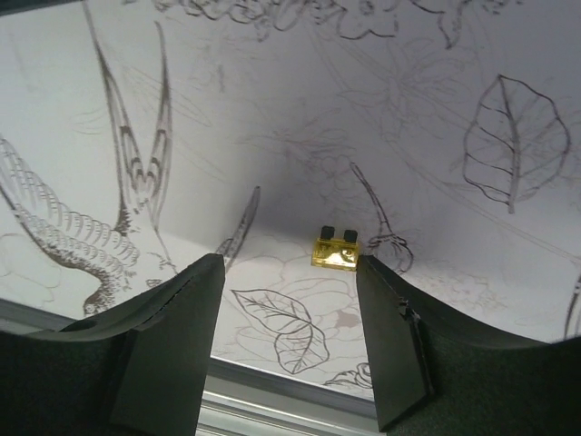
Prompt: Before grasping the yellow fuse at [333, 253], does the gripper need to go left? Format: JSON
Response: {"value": false}

